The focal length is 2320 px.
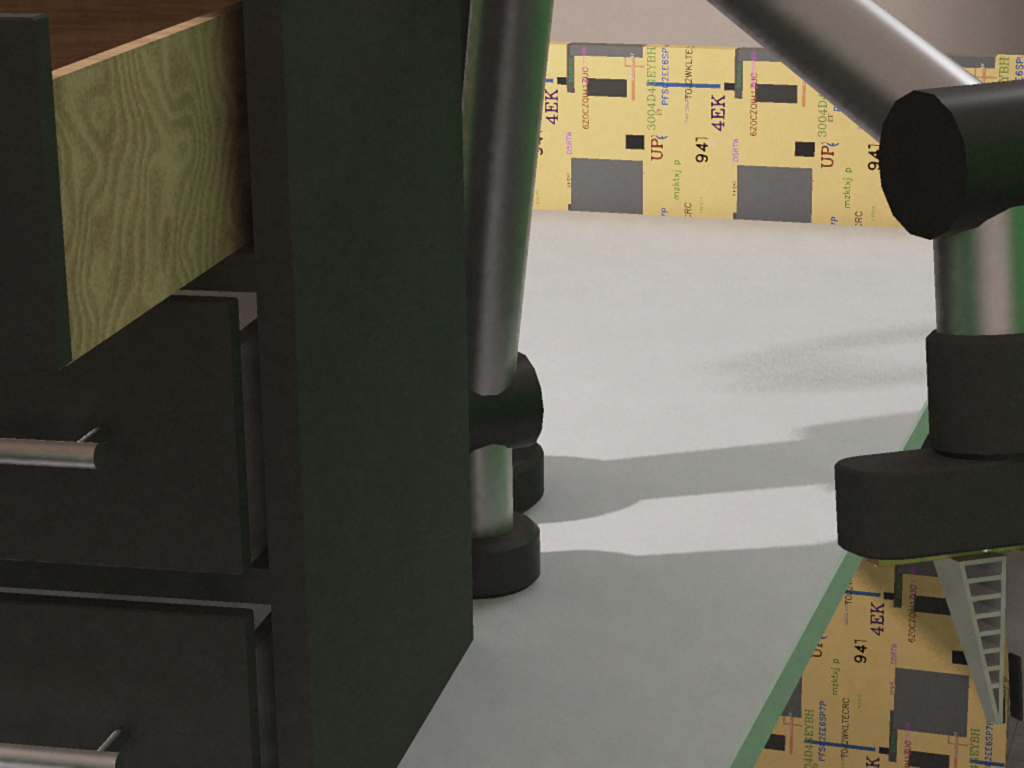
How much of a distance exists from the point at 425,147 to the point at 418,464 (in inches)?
6.43

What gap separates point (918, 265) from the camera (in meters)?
2.24

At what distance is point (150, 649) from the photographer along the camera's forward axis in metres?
1.02

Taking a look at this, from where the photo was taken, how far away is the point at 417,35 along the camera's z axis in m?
1.16

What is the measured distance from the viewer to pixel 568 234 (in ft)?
7.87

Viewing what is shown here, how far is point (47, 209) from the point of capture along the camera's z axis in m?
0.78

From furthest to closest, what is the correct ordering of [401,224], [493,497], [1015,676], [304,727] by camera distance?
[493,497] → [401,224] → [304,727] → [1015,676]

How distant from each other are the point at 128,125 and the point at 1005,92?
34.7 centimetres

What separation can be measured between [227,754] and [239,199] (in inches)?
9.75

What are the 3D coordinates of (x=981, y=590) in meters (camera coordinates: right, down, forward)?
(0.194, 0.085, 0.958)

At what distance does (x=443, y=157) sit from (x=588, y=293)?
93.4 centimetres

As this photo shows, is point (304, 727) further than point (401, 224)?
No

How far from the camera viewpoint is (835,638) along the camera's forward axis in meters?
2.55

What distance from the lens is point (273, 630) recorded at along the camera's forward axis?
1022 mm

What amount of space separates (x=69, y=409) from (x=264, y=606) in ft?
1.22

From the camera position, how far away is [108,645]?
40.50 inches

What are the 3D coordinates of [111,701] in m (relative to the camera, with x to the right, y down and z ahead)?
(-0.179, 0.142, 1.036)

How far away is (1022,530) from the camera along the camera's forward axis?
0.94m

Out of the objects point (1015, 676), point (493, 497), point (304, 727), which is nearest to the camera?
point (1015, 676)

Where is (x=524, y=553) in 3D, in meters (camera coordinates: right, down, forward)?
(0.008, 0.103, 1.411)

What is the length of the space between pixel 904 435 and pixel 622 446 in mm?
210

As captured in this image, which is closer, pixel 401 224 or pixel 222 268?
pixel 222 268
